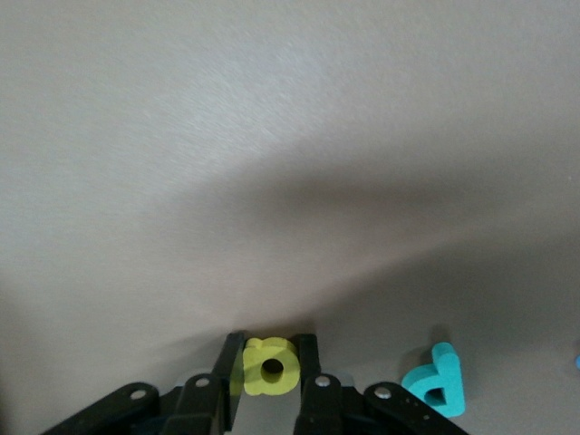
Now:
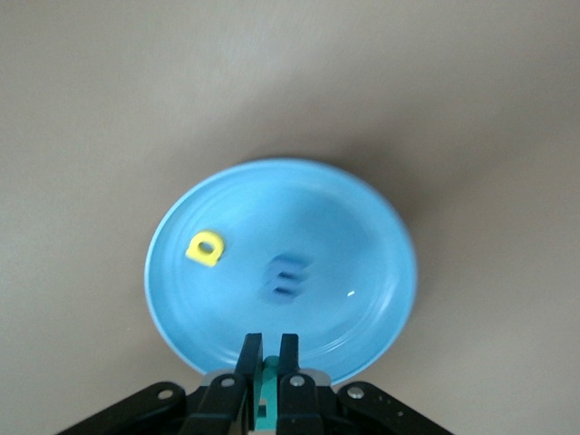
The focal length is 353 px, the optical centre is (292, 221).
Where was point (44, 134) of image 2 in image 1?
out of view
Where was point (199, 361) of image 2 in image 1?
out of view
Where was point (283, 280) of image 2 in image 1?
out of view
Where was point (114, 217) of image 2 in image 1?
out of view
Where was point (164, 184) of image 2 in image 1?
out of view
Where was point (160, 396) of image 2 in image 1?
on the gripper
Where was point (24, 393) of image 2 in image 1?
out of view
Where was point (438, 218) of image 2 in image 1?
[49, 379]
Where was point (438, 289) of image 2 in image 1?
out of view
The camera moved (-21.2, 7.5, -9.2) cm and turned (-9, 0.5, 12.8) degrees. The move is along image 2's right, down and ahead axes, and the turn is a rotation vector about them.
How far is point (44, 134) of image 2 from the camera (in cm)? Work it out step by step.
Match in image 1: out of view, so can't triangulate
Depth ≈ 24.0 cm
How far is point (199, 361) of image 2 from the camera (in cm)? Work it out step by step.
Match in image 1: out of view, so can't triangulate
Depth ≈ 28.1 cm
